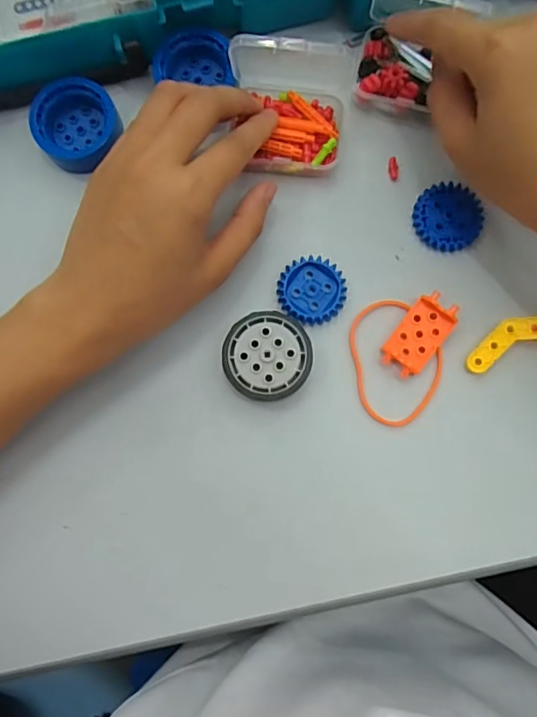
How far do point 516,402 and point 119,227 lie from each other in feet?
0.77

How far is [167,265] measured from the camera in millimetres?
250

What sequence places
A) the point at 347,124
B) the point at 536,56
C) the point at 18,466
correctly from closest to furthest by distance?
the point at 536,56 → the point at 18,466 → the point at 347,124

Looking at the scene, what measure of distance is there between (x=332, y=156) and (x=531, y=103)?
0.354 feet

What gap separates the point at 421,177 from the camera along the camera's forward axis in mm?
308

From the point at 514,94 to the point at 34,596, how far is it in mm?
351

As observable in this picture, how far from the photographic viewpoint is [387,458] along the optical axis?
292mm

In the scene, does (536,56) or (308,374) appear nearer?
(536,56)

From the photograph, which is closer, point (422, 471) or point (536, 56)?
point (536, 56)

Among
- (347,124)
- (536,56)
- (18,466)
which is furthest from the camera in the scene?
(347,124)

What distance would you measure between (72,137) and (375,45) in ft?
0.62

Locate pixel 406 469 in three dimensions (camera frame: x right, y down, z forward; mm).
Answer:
(78, 62, 291)

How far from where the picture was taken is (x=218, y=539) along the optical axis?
0.972 ft

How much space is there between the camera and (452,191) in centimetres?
30.1

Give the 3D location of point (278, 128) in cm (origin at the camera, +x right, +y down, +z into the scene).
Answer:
(0.6, -13.0, 29.3)

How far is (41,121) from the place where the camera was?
0.30 meters

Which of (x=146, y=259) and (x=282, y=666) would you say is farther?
(x=282, y=666)

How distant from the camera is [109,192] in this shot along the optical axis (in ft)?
0.80

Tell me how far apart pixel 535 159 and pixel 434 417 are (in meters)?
0.14

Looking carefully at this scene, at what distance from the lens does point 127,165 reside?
24.0cm

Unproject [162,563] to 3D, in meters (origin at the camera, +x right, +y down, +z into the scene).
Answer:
(-0.061, 0.117, 0.296)

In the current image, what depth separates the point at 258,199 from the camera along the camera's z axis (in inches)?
11.03

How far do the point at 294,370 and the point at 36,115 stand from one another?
0.21m
